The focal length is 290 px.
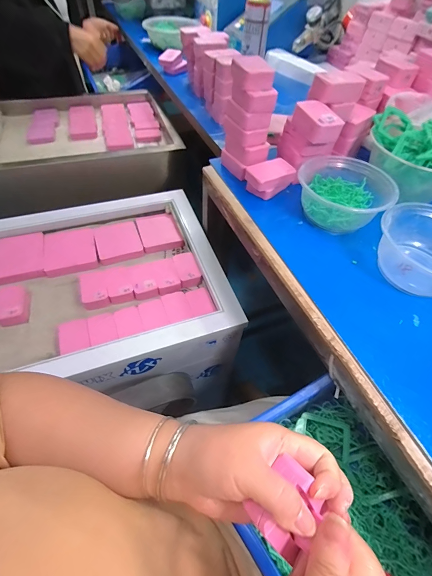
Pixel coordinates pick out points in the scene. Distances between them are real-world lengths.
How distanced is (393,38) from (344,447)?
973 mm

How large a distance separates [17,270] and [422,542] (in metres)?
0.731

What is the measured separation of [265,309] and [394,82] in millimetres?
752

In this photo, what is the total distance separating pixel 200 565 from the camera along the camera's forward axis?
236 millimetres

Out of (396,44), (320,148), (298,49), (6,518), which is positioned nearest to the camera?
(6,518)

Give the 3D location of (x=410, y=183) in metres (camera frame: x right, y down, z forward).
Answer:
(0.301, -0.162, 0.455)

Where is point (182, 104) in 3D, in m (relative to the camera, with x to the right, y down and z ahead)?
(-0.080, -0.445, 0.707)

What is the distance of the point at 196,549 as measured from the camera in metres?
0.243

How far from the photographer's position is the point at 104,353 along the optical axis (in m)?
0.466

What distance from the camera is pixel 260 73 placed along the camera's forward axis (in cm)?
40.6

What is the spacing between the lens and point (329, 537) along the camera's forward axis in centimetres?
17.0

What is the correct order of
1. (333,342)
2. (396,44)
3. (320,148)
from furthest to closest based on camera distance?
1. (396,44)
2. (320,148)
3. (333,342)

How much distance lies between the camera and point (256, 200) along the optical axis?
1.574 ft

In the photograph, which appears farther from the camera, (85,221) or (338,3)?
(338,3)

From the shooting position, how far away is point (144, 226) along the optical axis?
683 millimetres

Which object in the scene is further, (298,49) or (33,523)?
(298,49)

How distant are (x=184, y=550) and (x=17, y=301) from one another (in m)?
0.494

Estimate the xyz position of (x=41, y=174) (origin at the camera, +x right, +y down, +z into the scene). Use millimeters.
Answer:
(-427, -276, 712)

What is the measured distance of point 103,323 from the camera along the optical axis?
1.728ft

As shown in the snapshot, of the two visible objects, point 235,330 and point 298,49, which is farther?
point 298,49

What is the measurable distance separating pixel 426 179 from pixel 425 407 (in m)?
0.345

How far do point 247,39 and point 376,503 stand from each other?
1.022m

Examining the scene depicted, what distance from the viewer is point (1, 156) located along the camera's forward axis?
73.5 centimetres
